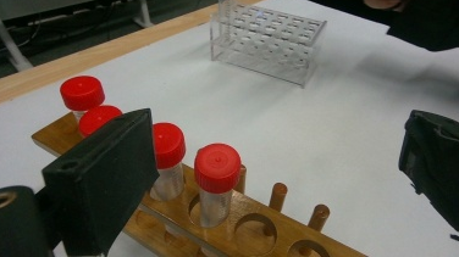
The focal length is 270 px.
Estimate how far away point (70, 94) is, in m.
0.14
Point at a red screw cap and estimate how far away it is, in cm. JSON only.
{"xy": [169, 138], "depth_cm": 12.5}
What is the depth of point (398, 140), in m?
0.32
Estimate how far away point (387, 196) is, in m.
0.26
